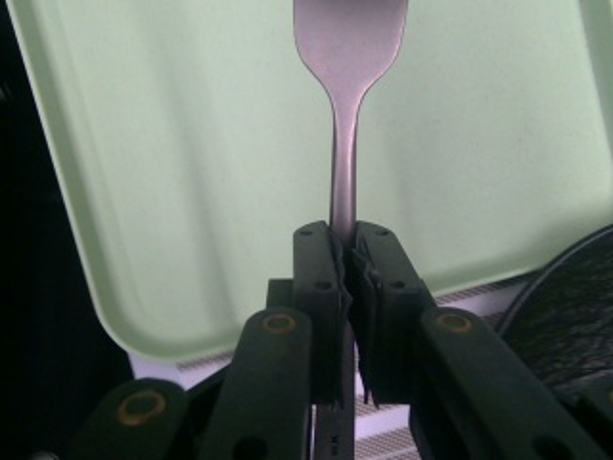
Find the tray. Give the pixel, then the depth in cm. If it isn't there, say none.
(186, 192), 20.2cm
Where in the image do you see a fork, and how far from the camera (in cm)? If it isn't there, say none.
(347, 115), 9.4cm
